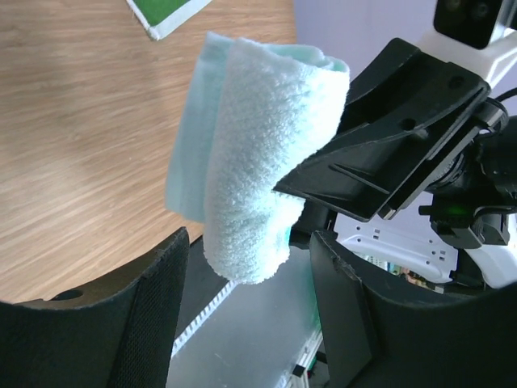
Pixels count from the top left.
> how far in front of the tool tip is the green towel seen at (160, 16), along the approach
12.6 inches
> Compute the lateral displacement of the green towel from the center of the fingertips.
left 4.4 inches
